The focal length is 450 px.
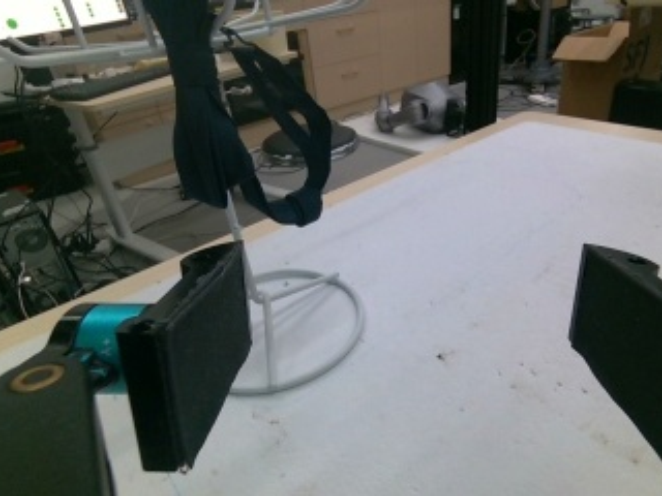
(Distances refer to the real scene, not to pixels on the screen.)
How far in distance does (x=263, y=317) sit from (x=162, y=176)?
2.424 metres

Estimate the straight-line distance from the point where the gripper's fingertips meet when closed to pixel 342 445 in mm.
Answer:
175

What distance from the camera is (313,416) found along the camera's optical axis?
0.891ft

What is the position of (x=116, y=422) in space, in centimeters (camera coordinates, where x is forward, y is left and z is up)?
(29.0, 13.3, -10.9)

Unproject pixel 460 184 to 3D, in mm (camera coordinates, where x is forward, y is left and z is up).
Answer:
(523, -154, 75)

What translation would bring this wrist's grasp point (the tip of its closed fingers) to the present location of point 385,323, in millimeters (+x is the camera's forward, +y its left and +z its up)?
(222, -23, -49)

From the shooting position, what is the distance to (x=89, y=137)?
1.605 m

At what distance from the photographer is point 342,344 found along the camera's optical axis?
321 mm

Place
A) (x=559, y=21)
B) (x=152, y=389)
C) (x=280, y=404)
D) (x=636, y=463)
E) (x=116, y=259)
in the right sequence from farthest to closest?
(x=559, y=21) → (x=116, y=259) → (x=280, y=404) → (x=636, y=463) → (x=152, y=389)

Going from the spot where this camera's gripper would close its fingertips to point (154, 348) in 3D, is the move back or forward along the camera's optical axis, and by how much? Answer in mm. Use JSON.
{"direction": "back", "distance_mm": 47}

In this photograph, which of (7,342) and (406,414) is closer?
(406,414)

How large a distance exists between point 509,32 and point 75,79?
3.172 metres

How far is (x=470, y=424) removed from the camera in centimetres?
25.0

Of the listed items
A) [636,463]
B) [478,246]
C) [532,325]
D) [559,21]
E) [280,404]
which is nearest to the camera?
[636,463]

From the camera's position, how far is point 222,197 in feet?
0.650

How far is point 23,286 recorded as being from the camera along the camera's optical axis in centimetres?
139.5

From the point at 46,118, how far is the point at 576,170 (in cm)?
255.3

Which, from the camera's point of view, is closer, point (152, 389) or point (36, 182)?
point (152, 389)

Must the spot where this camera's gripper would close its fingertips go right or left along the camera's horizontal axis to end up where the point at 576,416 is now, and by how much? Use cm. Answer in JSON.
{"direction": "right", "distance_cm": 12.1}

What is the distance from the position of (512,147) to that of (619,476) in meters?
0.477

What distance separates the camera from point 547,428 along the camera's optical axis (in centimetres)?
24.0

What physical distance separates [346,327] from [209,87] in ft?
0.662

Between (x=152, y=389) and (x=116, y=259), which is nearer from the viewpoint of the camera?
(x=152, y=389)

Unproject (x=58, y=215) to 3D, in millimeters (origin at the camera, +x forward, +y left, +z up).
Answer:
(2245, 1295, 153)

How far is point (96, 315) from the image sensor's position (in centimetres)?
7.9

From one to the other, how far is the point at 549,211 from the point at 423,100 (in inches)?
84.51

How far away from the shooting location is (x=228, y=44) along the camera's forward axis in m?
0.201
